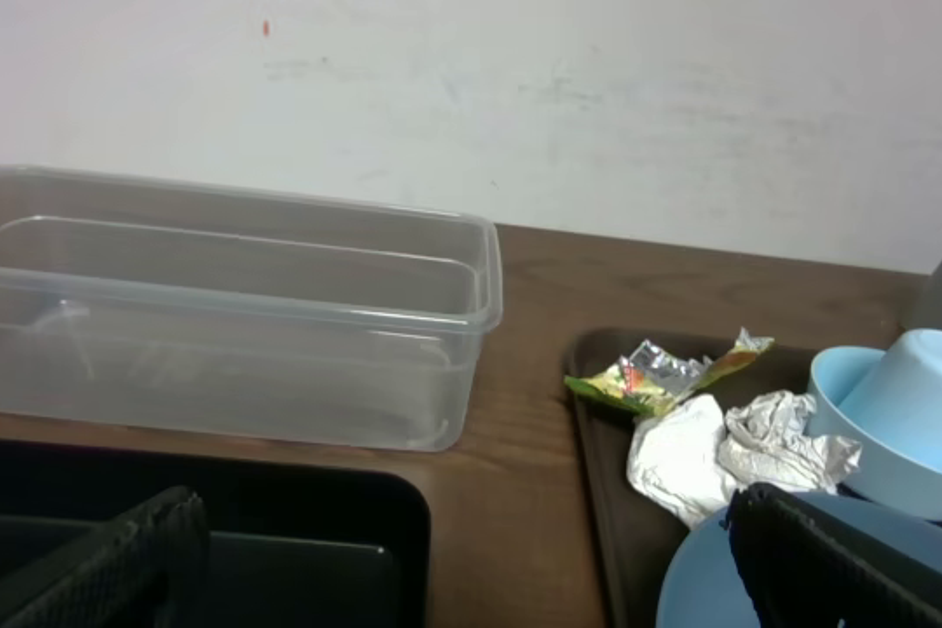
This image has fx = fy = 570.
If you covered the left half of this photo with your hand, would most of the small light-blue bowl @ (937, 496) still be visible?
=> yes
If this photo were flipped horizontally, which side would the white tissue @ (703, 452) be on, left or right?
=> left
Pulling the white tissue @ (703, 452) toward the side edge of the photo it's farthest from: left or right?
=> left
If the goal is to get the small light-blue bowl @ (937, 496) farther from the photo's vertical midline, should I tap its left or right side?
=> left
